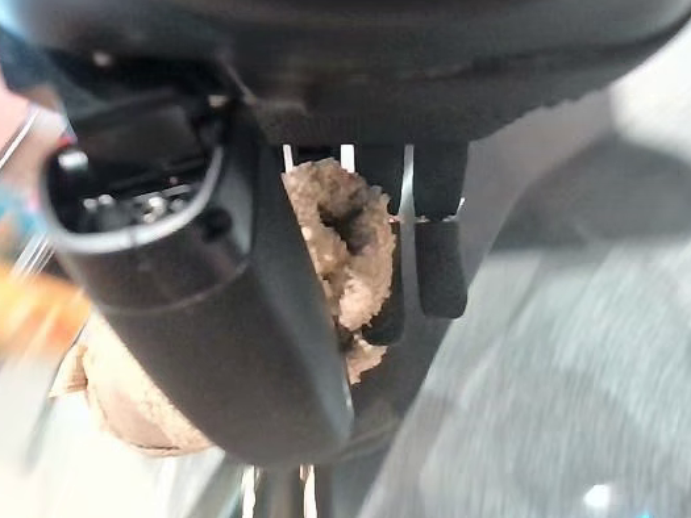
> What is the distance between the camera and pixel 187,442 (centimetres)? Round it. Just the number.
14
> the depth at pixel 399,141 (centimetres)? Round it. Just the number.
8
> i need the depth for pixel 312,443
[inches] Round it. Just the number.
3
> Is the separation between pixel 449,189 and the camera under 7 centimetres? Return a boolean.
false
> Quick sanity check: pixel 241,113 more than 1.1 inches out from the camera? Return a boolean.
true
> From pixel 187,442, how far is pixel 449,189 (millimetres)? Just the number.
126
